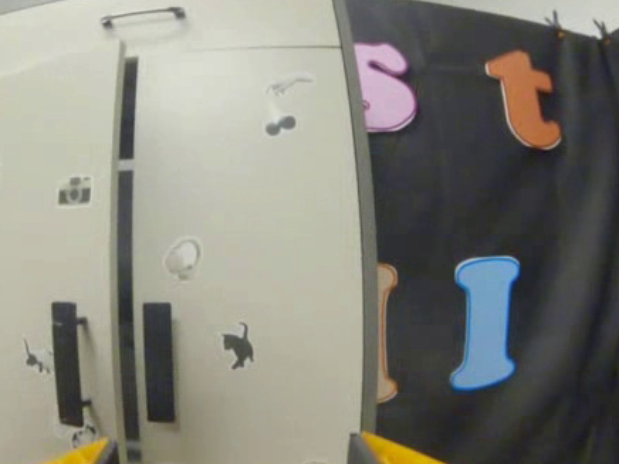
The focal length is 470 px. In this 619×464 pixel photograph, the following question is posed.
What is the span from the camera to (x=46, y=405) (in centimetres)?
43.0

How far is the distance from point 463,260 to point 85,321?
0.727 metres

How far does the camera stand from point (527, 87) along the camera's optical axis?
96.2 cm

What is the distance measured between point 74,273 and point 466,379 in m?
0.807

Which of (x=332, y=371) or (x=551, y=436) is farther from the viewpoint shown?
(x=551, y=436)

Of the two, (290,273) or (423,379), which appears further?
(423,379)

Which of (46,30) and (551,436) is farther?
(551,436)

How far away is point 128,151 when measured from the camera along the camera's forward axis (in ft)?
1.626

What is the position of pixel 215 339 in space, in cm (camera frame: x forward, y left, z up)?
(47.3, 10.0, -13.3)

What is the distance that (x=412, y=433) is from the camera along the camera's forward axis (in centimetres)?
86.8

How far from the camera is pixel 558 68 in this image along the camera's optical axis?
99.2cm

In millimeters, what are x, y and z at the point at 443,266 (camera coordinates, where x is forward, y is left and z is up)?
(892, -273, -74)

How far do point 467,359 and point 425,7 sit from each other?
0.914 meters

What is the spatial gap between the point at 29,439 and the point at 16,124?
45.5cm

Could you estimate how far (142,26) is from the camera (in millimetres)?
524

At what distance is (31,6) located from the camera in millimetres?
515

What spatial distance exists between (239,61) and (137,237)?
27.5 centimetres

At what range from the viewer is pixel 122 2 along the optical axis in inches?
20.85

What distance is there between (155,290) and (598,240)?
38.47 inches

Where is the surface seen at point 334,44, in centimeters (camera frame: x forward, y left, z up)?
(54.3, -4.1, 27.2)

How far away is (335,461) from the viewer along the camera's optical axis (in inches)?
18.60
